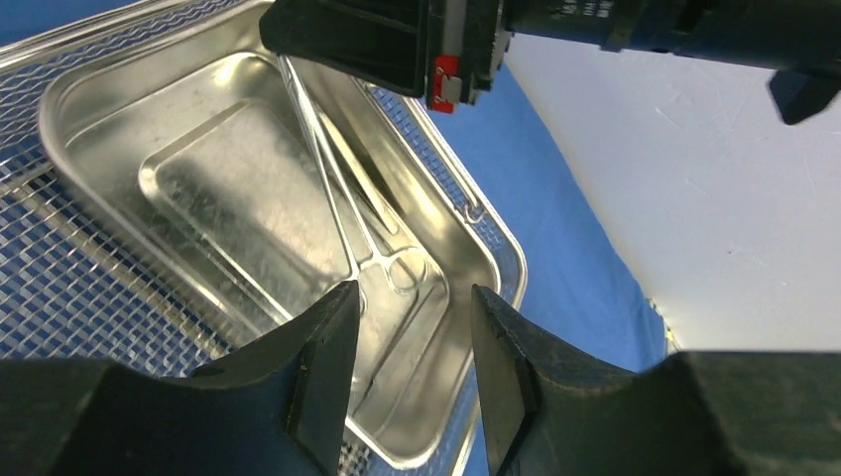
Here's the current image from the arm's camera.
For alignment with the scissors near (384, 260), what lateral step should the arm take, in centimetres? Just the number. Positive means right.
-2.2

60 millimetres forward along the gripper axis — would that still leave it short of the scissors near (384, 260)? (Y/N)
Y

